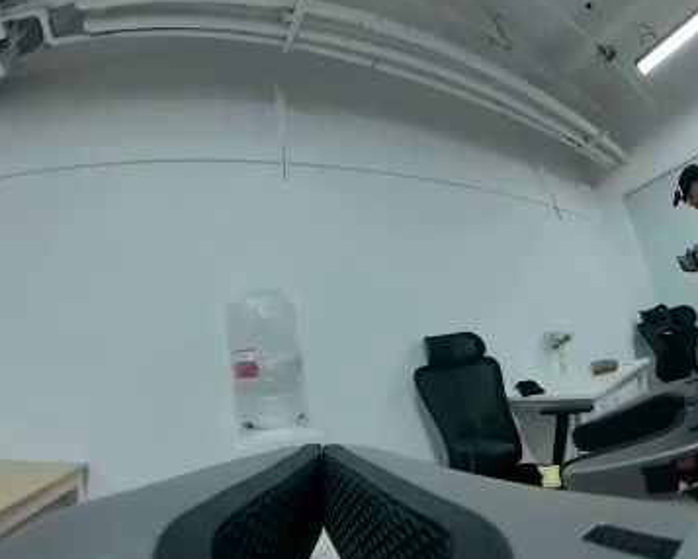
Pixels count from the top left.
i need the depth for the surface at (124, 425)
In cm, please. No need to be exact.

85 centimetres

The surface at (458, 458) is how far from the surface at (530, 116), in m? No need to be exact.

2.48 metres

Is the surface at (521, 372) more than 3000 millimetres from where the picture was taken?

Nope

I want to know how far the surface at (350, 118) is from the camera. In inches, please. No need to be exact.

72 inches

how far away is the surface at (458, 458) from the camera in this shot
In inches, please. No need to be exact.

43 inches

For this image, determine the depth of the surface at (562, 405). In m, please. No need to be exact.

1.10 metres

